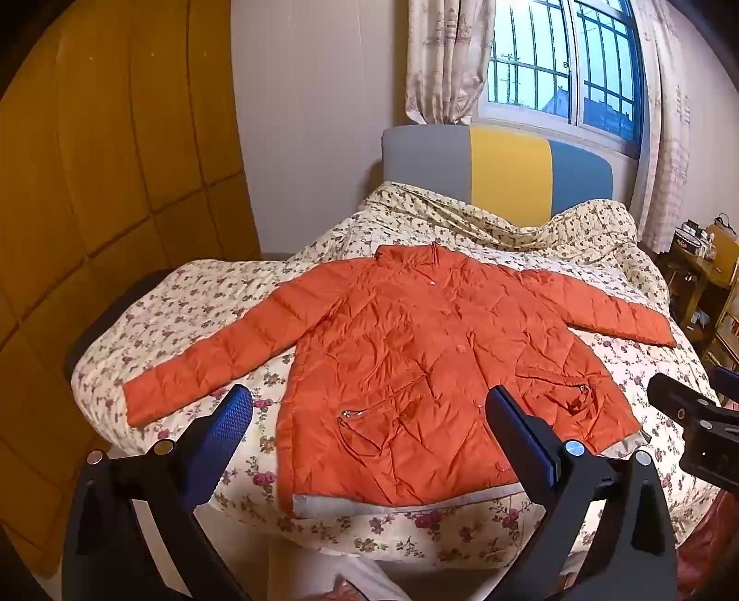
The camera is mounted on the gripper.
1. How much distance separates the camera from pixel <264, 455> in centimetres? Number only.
31
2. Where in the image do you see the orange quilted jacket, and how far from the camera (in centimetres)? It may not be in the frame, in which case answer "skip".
<415, 361>, 39cm
